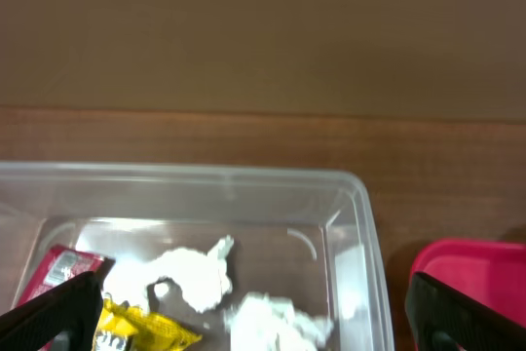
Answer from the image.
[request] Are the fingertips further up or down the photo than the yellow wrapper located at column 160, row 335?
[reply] up
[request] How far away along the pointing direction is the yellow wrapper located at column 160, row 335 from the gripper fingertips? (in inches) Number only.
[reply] 4
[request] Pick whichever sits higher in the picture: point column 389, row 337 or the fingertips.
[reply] the fingertips
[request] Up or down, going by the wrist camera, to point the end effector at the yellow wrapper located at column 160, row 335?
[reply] down
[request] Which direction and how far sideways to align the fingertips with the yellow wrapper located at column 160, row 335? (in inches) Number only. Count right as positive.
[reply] -3
